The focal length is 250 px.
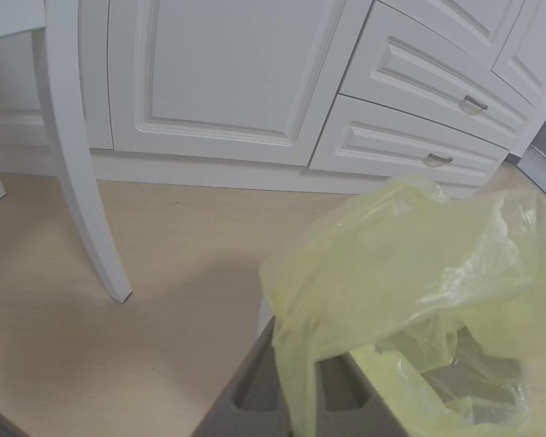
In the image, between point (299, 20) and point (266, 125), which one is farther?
point (266, 125)

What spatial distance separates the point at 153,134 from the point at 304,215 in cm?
35.5

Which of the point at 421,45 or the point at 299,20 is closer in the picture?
the point at 299,20

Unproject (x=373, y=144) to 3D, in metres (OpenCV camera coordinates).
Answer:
(0.233, -0.170, 0.535)

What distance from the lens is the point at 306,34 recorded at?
33.4 cm

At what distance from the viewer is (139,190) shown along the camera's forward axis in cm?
49.4

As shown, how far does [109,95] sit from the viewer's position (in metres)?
0.35

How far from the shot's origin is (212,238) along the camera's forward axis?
0.46m

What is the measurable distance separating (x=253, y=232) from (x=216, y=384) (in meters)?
0.28

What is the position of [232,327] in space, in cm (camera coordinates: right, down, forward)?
(-6.2, 16.1, 36.0)

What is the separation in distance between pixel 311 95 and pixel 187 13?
25.2 centimetres

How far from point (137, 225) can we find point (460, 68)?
753 mm

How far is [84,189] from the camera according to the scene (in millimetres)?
197

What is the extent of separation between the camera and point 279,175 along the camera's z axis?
1.850 feet

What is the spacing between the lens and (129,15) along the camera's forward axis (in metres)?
0.27

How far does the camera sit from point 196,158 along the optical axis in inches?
19.25

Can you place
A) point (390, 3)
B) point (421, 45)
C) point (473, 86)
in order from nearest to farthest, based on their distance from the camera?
point (390, 3) → point (421, 45) → point (473, 86)

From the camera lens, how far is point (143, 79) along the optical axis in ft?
1.13

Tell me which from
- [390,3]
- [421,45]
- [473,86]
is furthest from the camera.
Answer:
[473,86]

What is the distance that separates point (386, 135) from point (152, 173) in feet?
1.73

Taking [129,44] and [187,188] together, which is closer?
[129,44]

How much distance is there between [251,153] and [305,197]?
0.18 metres

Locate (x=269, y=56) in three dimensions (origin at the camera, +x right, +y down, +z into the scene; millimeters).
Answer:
(-10, -261, 355)
